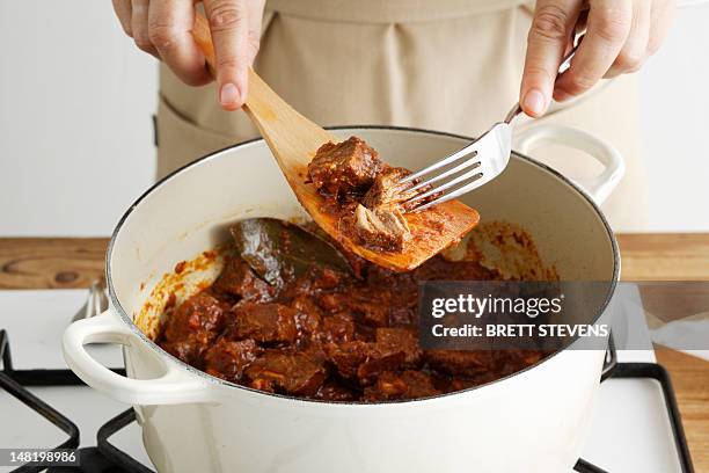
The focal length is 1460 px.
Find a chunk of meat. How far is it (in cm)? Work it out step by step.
Pixel: (364, 359)
Edges: (328, 357), (404, 361)
Apparent size = √((404 - 328)² + (361 - 357)²) = 76 px
True size ≈ 4.0 cm
Distance = focal length · true size / apparent size = 1460 · 4.0 / 76 = 76.8 cm
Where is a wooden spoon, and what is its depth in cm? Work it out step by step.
Pixel: (301, 151)
Edges: (192, 33), (436, 253)
Apparent size = √((436 - 192)² + (253 - 33)²) = 329 px
True size ≈ 17.0 cm
Distance = focal length · true size / apparent size = 1460 · 17.0 / 329 = 75.4 cm
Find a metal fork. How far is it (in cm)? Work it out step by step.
Pixel: (469, 160)
Edges: (409, 211), (583, 35)
Apparent size = √((583 - 409)² + (211 - 35)²) = 247 px
True size ≈ 12.1 cm
Distance = focal length · true size / apparent size = 1460 · 12.1 / 247 = 71.5 cm
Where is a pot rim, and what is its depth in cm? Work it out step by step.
Pixel: (318, 400)
Edges: (109, 282), (616, 250)
Apparent size = √((616 - 109)² + (282 - 250)²) = 508 px
True size ≈ 23.2 cm
Distance = focal length · true size / apparent size = 1460 · 23.2 / 508 = 66.7 cm
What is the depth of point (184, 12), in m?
0.78
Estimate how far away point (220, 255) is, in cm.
85.8
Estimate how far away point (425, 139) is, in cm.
82.8
